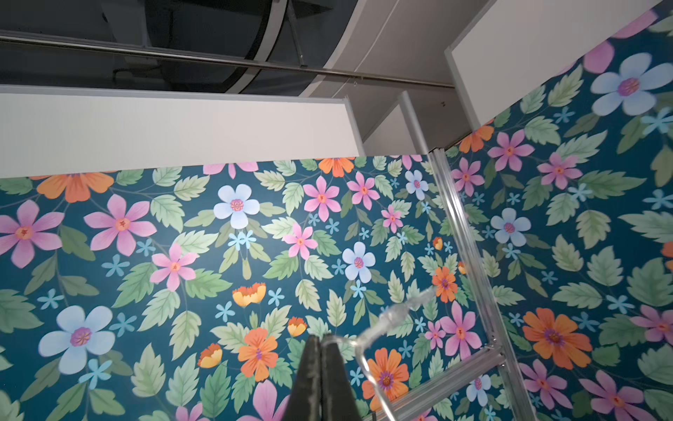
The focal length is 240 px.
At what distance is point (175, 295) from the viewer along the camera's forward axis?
1.365 ft

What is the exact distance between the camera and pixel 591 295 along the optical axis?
0.464 m

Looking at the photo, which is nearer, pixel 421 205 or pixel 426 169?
pixel 421 205

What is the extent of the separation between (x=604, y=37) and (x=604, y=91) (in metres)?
0.111

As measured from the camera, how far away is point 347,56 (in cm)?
171.7

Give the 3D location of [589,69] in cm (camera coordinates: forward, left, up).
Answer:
(42.6, -47.9, 24.2)

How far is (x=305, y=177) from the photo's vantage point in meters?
0.560

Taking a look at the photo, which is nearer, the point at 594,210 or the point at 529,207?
the point at 594,210

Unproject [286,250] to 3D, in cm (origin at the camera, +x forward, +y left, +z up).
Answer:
(50.1, 8.4, -7.6)

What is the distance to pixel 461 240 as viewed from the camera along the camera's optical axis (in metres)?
0.669

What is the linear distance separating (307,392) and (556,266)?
67.2 cm

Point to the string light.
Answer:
(395,313)

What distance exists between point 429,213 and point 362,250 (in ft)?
0.809

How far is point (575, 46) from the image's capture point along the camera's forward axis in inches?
18.58

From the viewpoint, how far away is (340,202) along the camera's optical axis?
574 millimetres

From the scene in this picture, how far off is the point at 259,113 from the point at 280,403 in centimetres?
66.3

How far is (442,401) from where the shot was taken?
1.786 ft
